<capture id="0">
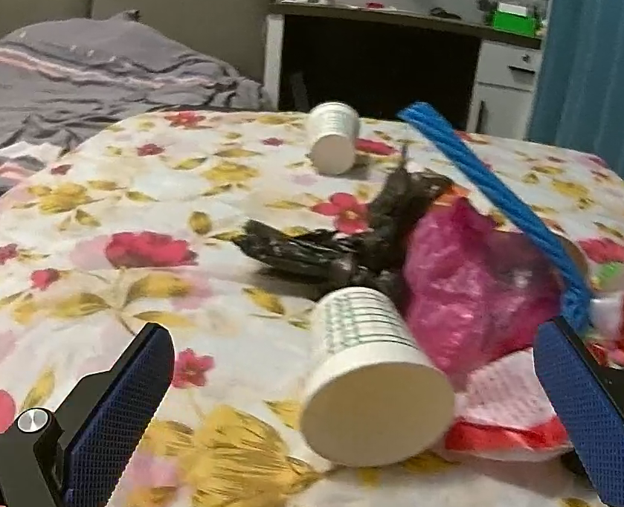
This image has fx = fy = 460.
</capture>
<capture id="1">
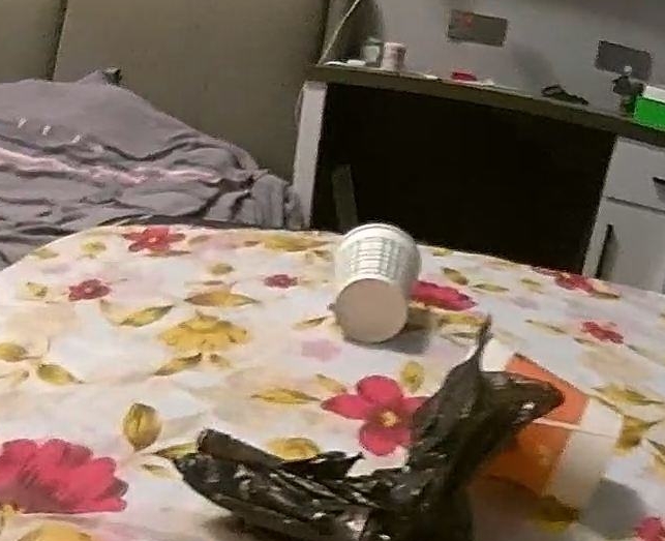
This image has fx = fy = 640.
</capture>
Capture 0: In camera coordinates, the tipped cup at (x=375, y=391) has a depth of 18.4 cm.
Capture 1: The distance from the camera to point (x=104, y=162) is 151.2 cm.
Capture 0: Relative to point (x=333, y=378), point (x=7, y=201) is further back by 22.1 cm.
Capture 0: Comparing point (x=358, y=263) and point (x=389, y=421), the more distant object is point (x=358, y=263).
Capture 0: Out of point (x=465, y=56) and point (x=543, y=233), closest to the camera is point (x=543, y=233).
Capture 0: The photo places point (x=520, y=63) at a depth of 131.1 cm.
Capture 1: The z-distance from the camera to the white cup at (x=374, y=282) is 43.1 cm.
